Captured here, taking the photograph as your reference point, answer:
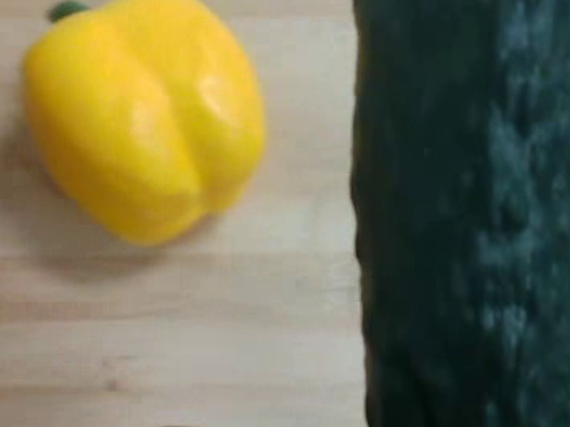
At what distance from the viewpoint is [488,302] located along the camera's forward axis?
108 mm

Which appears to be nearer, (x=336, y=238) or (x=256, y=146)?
(x=256, y=146)

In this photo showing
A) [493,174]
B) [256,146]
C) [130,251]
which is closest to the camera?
[493,174]

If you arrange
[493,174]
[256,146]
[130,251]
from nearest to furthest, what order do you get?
1. [493,174]
2. [256,146]
3. [130,251]

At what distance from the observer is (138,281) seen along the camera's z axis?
35.4cm

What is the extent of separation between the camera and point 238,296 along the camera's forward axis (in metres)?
0.353

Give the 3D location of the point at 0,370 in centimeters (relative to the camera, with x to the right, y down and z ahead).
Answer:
(-10.1, 5.6, 34.6)

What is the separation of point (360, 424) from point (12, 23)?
0.664ft

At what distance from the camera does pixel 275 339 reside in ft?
1.145

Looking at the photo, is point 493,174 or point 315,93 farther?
point 315,93

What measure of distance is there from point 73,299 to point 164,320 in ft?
0.112

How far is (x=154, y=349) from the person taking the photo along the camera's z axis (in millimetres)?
348

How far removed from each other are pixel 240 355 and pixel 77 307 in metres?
0.062

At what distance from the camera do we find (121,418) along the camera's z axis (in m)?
0.341

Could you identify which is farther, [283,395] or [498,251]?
[283,395]

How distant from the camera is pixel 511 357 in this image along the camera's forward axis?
0.356 ft

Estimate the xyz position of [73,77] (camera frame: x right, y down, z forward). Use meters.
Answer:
(-0.065, -0.041, 0.299)

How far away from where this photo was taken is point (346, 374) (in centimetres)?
34.6

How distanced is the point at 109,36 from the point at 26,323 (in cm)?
11.2

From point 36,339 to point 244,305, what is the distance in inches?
2.99

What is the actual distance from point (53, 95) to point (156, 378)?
0.108 m

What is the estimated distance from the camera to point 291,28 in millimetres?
381

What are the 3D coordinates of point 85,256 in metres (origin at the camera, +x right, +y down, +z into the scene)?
(-0.073, 0.016, 0.357)
